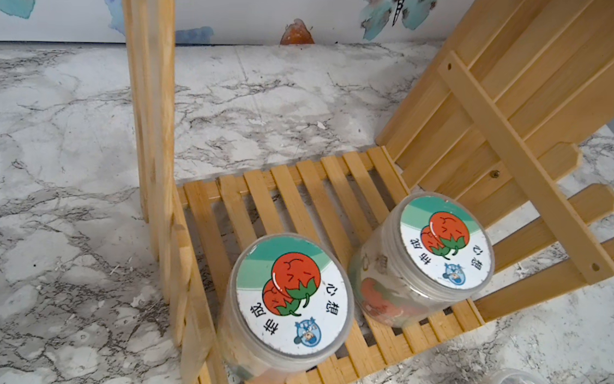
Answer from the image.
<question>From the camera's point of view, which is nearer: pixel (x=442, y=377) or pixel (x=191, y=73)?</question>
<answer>Pixel (x=442, y=377)</answer>
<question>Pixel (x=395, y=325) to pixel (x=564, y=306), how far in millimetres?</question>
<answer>240 millimetres</answer>
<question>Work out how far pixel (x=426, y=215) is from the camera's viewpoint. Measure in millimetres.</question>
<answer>303 millimetres</answer>
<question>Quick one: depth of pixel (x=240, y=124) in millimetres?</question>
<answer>437 millimetres</answer>
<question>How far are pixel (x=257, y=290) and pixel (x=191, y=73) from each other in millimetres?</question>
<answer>322 millimetres</answer>
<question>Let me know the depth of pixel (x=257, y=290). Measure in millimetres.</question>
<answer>224 millimetres</answer>
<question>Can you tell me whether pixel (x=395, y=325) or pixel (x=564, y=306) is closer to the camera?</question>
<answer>Pixel (x=395, y=325)</answer>
